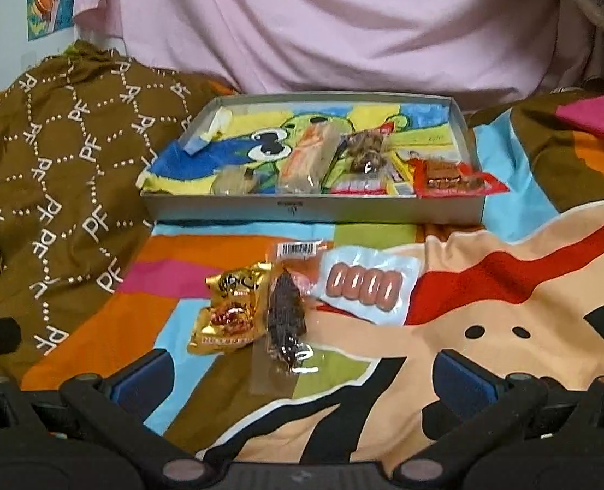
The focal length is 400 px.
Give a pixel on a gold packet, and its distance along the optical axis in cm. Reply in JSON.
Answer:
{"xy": [232, 310], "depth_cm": 33.2}

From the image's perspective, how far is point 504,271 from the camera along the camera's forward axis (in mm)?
301

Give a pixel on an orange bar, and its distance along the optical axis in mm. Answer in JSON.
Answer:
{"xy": [309, 155], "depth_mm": 391}

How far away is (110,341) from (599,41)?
0.761 metres

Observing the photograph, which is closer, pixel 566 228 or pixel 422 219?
pixel 566 228

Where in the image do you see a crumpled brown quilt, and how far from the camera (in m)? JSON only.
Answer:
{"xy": [0, 182], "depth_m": 0.401}

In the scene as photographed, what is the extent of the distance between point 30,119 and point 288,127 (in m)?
0.372

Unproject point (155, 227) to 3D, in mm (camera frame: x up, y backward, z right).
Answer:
(20, -432, -163)

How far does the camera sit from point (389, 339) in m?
0.296

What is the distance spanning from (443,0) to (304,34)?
226 mm

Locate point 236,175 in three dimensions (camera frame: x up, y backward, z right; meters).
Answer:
(0.074, -0.425, -0.070)

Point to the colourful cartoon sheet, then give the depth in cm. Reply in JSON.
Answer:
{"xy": [519, 313], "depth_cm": 26.6}

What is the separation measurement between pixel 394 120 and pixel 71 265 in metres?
0.438

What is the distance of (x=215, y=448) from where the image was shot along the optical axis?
213 mm

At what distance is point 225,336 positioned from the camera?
0.316 metres

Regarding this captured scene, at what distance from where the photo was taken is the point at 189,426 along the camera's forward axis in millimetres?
226

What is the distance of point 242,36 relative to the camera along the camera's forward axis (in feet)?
1.967

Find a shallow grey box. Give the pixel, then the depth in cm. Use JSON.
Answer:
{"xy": [312, 208], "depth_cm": 38.0}

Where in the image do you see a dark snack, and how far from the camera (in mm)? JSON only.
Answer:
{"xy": [284, 318], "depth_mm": 294}

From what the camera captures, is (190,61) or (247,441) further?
(190,61)

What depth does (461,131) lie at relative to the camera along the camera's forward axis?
0.461 m

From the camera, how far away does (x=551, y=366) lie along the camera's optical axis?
215mm

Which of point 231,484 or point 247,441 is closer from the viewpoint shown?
point 231,484
